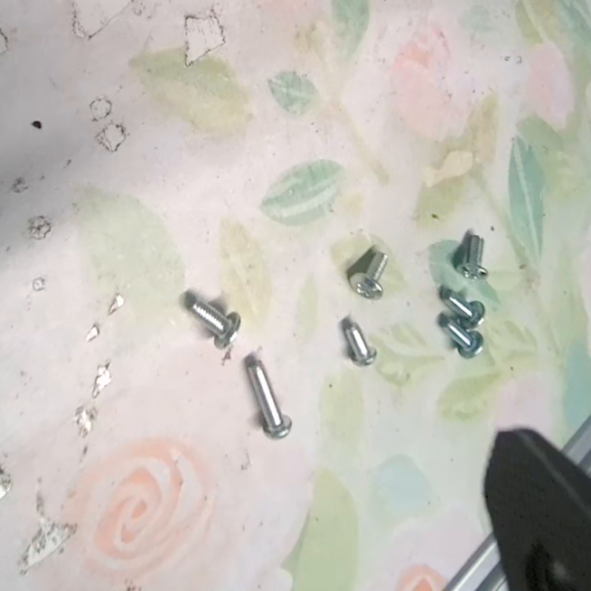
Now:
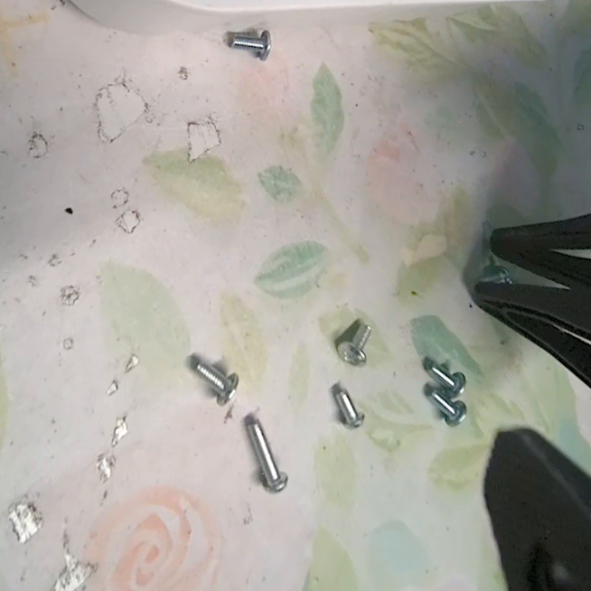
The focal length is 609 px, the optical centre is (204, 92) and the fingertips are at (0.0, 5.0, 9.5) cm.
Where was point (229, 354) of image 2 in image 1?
[229, 290]
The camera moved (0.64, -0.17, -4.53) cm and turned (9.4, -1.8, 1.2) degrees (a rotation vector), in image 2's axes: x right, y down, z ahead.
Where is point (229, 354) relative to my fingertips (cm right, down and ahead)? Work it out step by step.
In image 1: (229, 290)
Lens distortion: small, but non-square pixels can throw off triangulation
Depth by eye ≈ 23.0 cm
Right of the camera ≈ 1.0 cm
Down from the camera ≈ 9.2 cm
From the fingertips = (right, down, depth) - fingertips = (1.0, 9.2, 23.0) - (0.0, 5.0, 9.5) = (1.0, 4.2, 13.5) cm
Between the fingers? no
